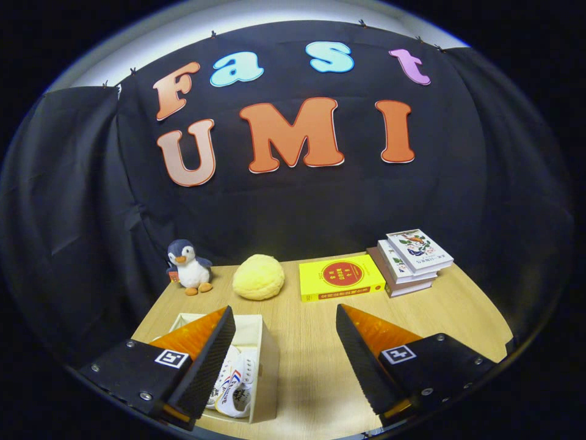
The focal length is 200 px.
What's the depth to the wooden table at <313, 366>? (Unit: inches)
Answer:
12.8
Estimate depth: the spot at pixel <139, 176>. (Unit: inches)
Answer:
30.6
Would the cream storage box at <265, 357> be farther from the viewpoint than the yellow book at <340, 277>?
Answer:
No
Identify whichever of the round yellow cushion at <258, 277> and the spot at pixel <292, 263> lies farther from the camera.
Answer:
spot at pixel <292, 263>
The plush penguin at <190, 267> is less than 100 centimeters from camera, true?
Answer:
Yes
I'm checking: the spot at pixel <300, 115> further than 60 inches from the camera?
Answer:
No
